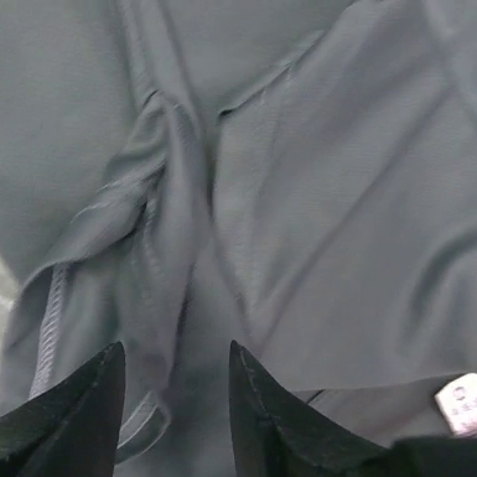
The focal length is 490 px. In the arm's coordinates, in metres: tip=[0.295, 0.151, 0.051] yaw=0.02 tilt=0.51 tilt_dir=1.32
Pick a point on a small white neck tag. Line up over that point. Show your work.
Small white neck tag: at (467, 402)
Going straight down, the gripper lands at: (169, 334)
Offset right in the image ~ 0.138 m
Offset up in the image ~ -0.056 m
Image right, in the arm's axes = (cos(yaw), sin(yaw)) = (cos(0.02), sin(0.02)) = (1.000, 0.020)
Image up, in the arm's axes = (-sin(yaw), cos(yaw)) = (-0.020, 1.000)
Move = offset right * image right + offset up * image up = 0.138 * (1.000, 0.020) + (-0.056) * (-0.020, 1.000) = (0.139, -0.053) m
New position = tip + move = (0.295, 0.151) + (0.139, -0.053) = (0.434, 0.098) m
Length of the move = sqrt(0.139**2 + (-0.053)**2) = 0.149 m
Lined up already (within 0.02 m)? 0.149 >= 0.02, so no
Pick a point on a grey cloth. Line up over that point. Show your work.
Grey cloth: at (328, 185)
Going straight down, the gripper lands at: (169, 334)
Offset right in the image ~ 0.056 m
Offset up in the image ~ 0.045 m
Image right, in the arm's axes = (cos(yaw), sin(yaw)) = (cos(0.02), sin(0.02)) = (1.000, 0.020)
Image up, in the arm's axes = (-sin(yaw), cos(yaw)) = (-0.020, 1.000)
Move = offset right * image right + offset up * image up = 0.056 * (1.000, 0.020) + 0.045 * (-0.020, 1.000) = (0.055, 0.046) m
New position = tip + move = (0.295, 0.151) + (0.055, 0.046) = (0.350, 0.197) m
Length of the move = sqrt(0.055**2 + 0.046**2) = 0.072 m
Lined up already (within 0.02 m)? 0.072 >= 0.02, so no
